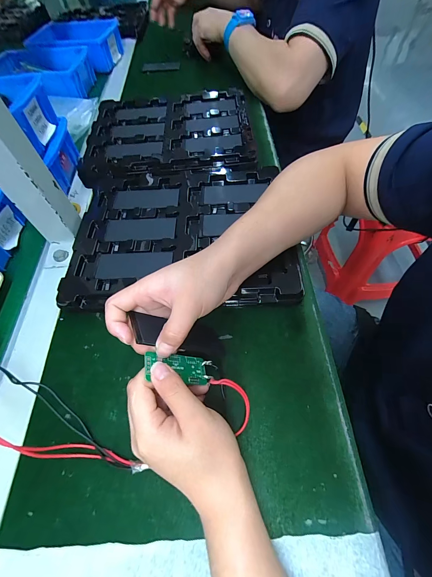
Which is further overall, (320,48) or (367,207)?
(320,48)

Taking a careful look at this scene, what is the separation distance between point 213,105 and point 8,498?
59.9cm

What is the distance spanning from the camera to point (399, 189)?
254 mm

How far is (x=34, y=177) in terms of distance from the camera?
0.28 metres

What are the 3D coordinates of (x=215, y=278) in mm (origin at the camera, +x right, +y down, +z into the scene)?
(0, -8, 218)

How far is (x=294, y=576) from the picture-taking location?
19.0cm

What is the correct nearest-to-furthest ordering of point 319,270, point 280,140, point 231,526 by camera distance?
point 231,526, point 280,140, point 319,270

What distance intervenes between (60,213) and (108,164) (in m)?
0.13

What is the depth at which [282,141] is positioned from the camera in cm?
70.9

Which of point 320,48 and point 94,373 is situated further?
point 320,48

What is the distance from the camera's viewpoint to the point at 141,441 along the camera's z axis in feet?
0.57

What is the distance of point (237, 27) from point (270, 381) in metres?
0.65

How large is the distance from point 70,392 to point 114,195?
0.875ft

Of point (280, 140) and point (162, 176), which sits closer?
point (162, 176)

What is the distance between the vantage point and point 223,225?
0.34 metres

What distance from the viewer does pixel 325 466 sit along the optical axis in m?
0.22

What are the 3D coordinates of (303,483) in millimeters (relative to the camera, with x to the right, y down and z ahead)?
(72, 160, 217)

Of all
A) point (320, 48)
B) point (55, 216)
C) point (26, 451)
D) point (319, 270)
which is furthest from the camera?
point (319, 270)

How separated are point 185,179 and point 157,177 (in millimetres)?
43

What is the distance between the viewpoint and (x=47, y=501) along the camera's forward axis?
0.22 metres

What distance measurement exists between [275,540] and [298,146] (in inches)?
31.80

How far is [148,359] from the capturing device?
0.21 meters

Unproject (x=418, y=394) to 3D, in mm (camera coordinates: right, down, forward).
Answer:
(181, 95, 237)
